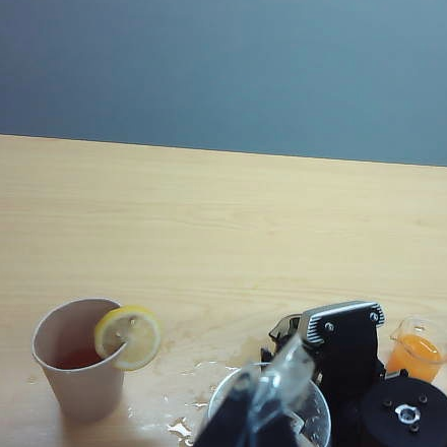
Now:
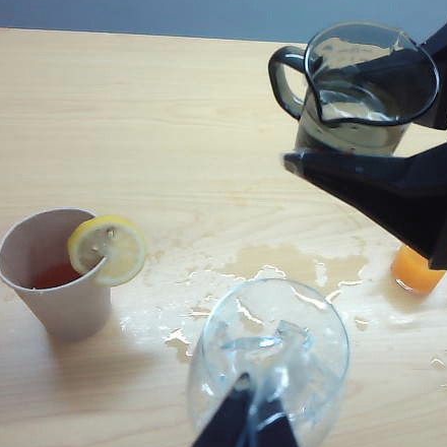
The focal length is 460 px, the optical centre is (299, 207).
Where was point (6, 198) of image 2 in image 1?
[39, 287]
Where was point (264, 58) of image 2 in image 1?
[277, 169]
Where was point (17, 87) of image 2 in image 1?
[59, 189]
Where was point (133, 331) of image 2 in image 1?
[140, 418]
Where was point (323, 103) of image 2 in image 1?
moved
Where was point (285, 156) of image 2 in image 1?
moved
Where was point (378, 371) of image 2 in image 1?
out of view
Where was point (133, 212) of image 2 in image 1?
[150, 304]
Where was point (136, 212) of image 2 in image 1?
[153, 304]
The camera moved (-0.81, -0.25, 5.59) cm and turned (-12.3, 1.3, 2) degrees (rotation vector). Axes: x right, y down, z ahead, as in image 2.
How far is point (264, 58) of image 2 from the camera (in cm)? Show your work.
In image 1: (277, 169)
Lens distortion: small
Without the rotation = (277, 169) rotated by (12.3, -1.3, -2) degrees = (262, 67)
Shift in y = 67 - 58 = 9 px, too small to triangulate
Estimated depth ≈ 72.4 cm
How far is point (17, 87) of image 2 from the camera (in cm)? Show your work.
In image 1: (59, 189)
Lens distortion: small
Without the rotation = (59, 189) rotated by (12.3, -1.3, -2) degrees = (36, 96)
Shift in x = 36 - 17 = 19 px
Pixels from centre = 36 - 299 = -263 px
Depth = (focal length · move right - pixels from centre · move ahead) / shift = (460 · (-0.81) - (-263) · 5.59) / 19 = (-372.6 - (-1470.17)) / 19 = 1097.57 / 19 = 57.8 cm
